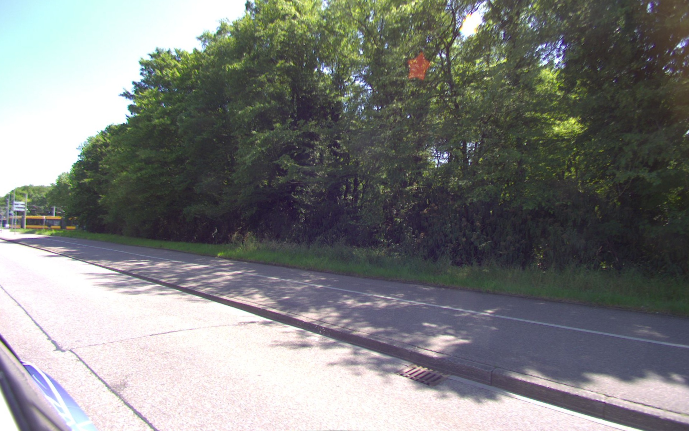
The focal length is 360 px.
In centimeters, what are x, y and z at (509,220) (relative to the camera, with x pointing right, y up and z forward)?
(545, -19, 1148)

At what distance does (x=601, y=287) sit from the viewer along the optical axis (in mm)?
7611

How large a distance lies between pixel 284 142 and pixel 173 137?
1380 cm

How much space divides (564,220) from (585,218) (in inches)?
22.5

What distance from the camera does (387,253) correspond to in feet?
44.4

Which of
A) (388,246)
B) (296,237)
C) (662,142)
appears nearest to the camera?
(662,142)

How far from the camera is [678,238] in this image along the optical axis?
32.6 ft

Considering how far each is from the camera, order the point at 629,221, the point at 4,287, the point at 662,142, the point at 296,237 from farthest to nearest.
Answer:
the point at 296,237 → the point at 629,221 → the point at 4,287 → the point at 662,142

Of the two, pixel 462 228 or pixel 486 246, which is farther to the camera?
pixel 462 228

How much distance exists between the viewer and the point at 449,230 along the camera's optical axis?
11.4 meters

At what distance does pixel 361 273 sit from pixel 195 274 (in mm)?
5351

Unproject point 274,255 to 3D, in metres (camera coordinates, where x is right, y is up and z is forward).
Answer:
(-2.68, -1.68, 14.84)

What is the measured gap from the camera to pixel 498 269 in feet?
34.2

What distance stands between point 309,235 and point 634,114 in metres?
13.7

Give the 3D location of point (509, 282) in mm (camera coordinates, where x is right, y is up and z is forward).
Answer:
(4292, -1659, 9015)

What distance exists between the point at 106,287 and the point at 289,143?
36.5 ft

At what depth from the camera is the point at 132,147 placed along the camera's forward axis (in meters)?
27.7

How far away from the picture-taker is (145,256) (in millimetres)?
17913

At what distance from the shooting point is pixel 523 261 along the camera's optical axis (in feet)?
35.2

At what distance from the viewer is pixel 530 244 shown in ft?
36.2

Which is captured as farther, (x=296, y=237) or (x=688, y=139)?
(x=296, y=237)

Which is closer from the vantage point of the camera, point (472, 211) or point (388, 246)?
point (472, 211)

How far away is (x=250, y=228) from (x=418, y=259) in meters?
19.9
